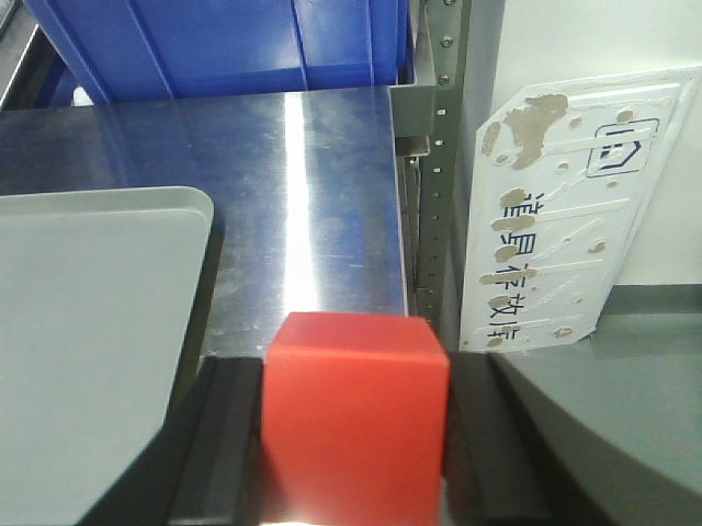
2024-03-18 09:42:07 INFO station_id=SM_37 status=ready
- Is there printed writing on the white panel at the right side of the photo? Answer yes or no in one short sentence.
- Yes, the white panel has printed writing on it.
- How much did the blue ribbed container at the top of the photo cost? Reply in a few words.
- Can't tell from the photo.
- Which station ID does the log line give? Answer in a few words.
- SM_37
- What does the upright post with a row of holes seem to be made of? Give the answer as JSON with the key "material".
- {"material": "metal"}
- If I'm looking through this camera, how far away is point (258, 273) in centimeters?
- Roughly 37.8 centimeters.
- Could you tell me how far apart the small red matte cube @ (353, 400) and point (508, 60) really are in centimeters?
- Roughly 72.7 centimeters.
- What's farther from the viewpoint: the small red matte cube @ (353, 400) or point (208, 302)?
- Point (208, 302).
